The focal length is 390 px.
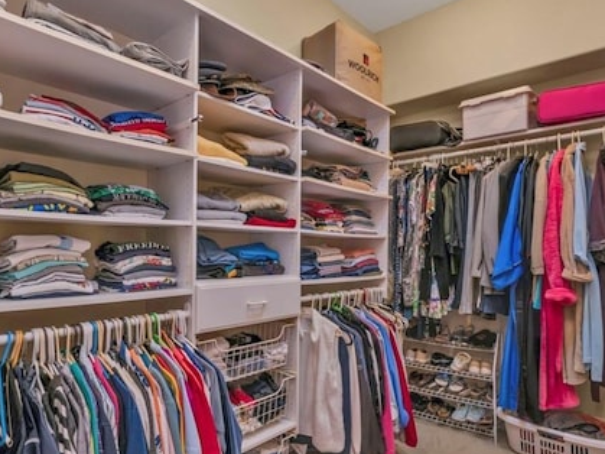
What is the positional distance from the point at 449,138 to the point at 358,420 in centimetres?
201

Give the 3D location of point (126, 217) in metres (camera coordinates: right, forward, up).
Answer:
(-0.63, 1.35, 0.03)

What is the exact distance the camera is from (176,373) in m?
1.25

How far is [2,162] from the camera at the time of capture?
1.35 metres

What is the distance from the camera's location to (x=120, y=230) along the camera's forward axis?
1.63 metres

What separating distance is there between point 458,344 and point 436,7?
239cm

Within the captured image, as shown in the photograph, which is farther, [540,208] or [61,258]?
[540,208]

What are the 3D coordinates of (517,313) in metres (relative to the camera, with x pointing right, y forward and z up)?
(1.28, 2.35, -0.52)

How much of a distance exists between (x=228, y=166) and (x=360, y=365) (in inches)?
45.1

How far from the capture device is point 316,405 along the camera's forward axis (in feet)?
6.06

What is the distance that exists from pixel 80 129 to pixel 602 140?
9.10 ft

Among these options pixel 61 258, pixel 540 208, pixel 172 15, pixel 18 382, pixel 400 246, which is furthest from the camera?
pixel 400 246

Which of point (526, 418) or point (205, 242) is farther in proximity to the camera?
point (526, 418)

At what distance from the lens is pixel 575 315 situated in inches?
84.7

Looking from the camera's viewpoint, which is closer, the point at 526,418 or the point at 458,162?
the point at 526,418

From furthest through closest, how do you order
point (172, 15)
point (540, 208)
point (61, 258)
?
point (540, 208) → point (172, 15) → point (61, 258)

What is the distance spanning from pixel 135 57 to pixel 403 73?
7.20 feet

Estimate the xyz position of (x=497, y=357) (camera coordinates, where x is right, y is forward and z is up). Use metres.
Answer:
(1.26, 2.53, -0.86)

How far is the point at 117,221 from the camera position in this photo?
1312mm

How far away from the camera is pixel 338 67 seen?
2342 millimetres

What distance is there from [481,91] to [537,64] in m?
0.43

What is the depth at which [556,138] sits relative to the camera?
2.42 m

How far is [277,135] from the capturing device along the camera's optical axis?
2.05 meters
